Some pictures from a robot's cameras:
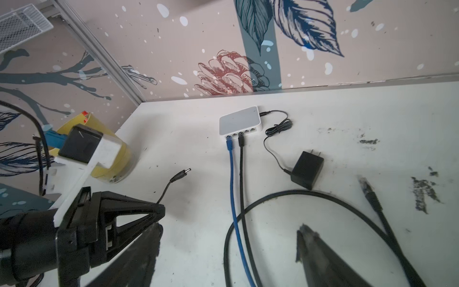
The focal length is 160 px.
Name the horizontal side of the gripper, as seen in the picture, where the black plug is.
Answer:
Right.
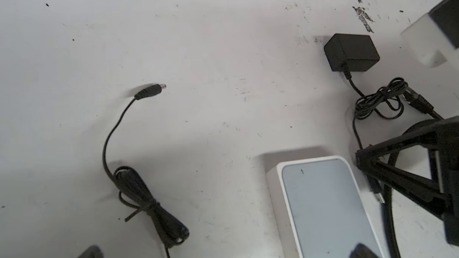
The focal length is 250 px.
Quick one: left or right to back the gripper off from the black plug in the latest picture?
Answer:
Right.
